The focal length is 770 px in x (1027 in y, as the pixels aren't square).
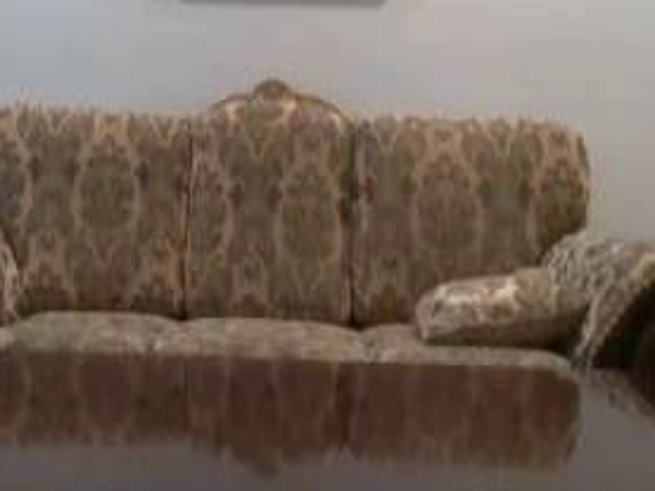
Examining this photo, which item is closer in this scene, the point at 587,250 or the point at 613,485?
the point at 613,485

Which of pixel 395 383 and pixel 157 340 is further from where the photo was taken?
pixel 157 340

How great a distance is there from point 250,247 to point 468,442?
1524mm

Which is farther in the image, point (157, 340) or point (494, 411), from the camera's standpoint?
point (157, 340)

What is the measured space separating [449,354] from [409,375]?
0.60 metres

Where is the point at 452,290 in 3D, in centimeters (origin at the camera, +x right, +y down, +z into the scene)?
(34.9, 9.8, 225.5)

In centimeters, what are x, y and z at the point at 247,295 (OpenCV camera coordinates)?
(-26.1, 12.1, 247.4)

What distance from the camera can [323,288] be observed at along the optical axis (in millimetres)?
2500

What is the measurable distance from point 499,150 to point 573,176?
241mm

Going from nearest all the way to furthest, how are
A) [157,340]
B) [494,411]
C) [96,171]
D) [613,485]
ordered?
[613,485] < [494,411] < [157,340] < [96,171]

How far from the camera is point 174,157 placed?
2555 mm

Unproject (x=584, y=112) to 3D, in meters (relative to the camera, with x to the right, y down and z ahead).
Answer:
(0.922, -0.360, 2.906)

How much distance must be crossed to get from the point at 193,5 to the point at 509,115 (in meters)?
1.19

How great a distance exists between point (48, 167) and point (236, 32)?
78.5 cm

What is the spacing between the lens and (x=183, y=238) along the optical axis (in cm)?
251.1

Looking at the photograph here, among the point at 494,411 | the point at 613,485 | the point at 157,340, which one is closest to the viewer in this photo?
the point at 613,485

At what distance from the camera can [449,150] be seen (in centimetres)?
256.6

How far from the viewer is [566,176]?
256.8 cm

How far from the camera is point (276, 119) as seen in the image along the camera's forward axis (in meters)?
2.59

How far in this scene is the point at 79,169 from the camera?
8.244 feet

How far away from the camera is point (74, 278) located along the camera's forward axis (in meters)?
2.45

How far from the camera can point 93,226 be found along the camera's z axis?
248.6cm

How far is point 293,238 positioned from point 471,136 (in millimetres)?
634
